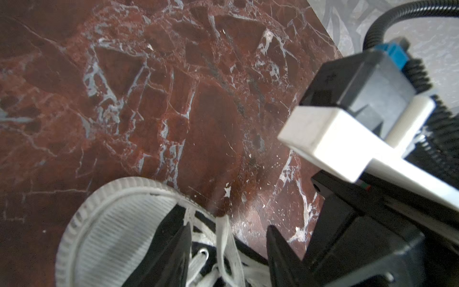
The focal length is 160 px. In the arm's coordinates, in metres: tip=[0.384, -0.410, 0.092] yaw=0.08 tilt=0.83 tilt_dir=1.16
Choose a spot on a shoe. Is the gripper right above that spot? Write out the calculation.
Shoe: at (141, 237)
Going straight down, the gripper lands at: (206, 224)
Error right in the image ≈ -0.043 m
Error up in the image ≈ -0.004 m
Image right, in the arm's axes = (cos(yaw), sin(yaw)) = (cos(0.08), sin(0.08)) = (0.997, 0.080)
Image up, in the arm's axes = (-sin(yaw), cos(yaw)) = (-0.080, 0.997)
Move = error right * image right + error up * image up = -0.043 * (0.997, 0.080) + (-0.004) * (-0.080, 0.997) = (-0.043, -0.007) m
Goal = tip + move = (0.384, -0.410) + (-0.043, -0.007) = (0.341, -0.417) m
Distance to move = sqrt((-0.043)^2 + (-0.007)^2) = 0.044 m
Lined up (within 0.02 m)? 0.044 >= 0.02, so no
